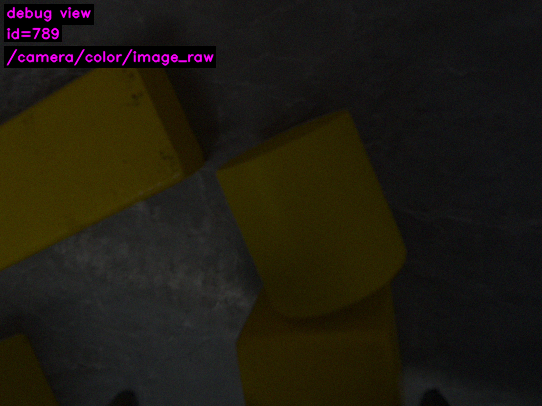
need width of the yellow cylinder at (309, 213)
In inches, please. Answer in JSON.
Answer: {"result_in": 1.1}
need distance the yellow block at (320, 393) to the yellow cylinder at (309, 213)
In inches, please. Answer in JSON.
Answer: {"result_in": 1.3}
